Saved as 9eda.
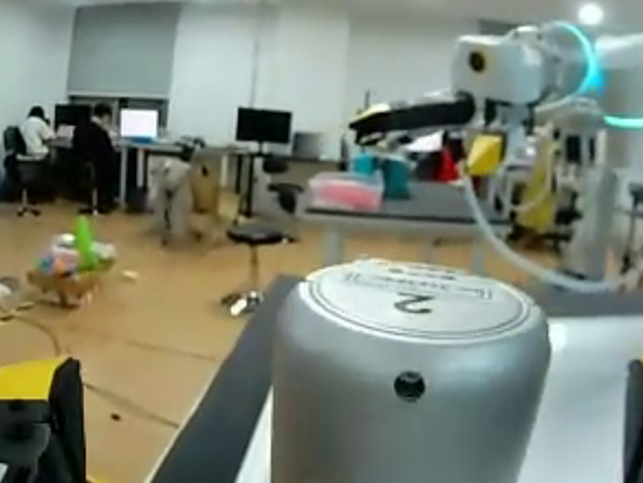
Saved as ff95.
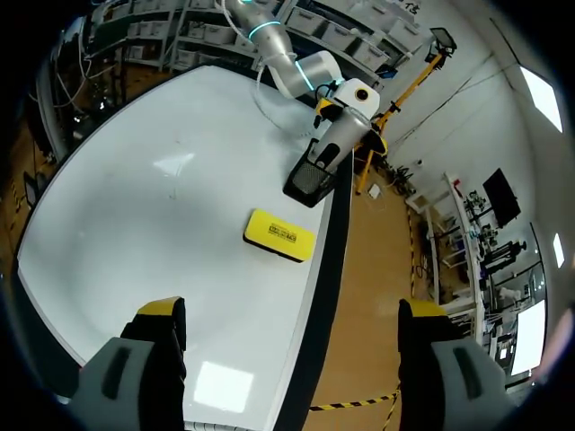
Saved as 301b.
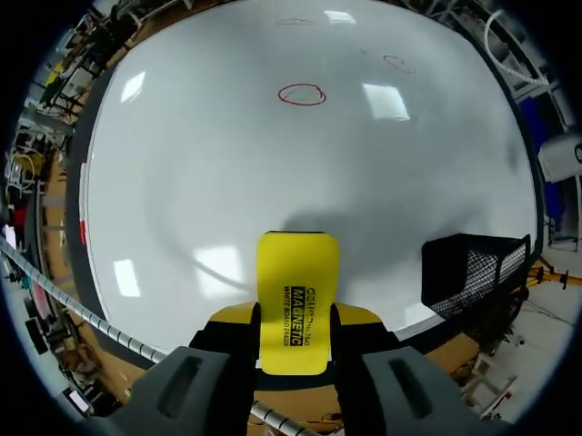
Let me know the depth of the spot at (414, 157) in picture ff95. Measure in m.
2.23m
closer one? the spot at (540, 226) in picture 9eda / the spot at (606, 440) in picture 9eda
the spot at (606, 440) in picture 9eda
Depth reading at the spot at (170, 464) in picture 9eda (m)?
0.29m
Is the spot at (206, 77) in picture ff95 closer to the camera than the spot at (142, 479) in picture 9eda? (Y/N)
Y
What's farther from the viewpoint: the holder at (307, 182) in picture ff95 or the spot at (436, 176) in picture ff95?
the spot at (436, 176) in picture ff95
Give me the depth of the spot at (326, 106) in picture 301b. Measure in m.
0.16m
